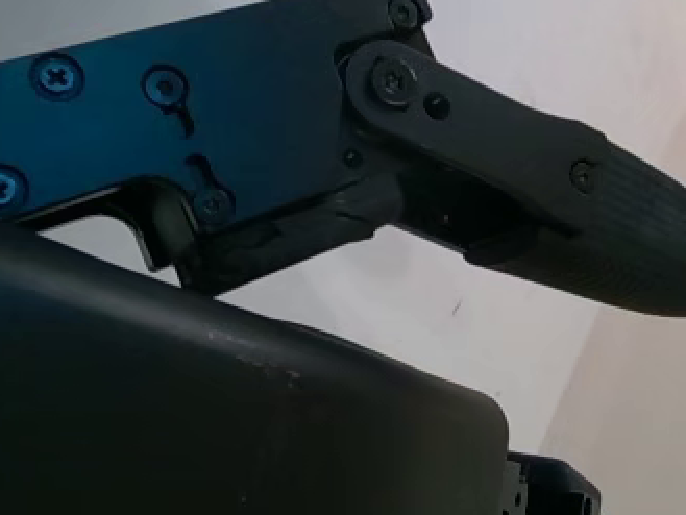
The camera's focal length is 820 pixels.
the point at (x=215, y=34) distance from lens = 3.1 inches.
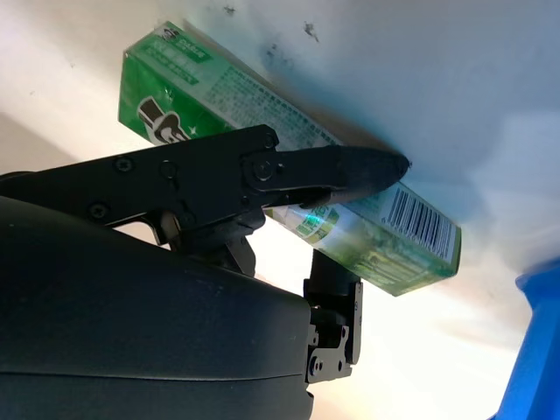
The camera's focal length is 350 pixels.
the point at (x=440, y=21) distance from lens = 3.2 inches.
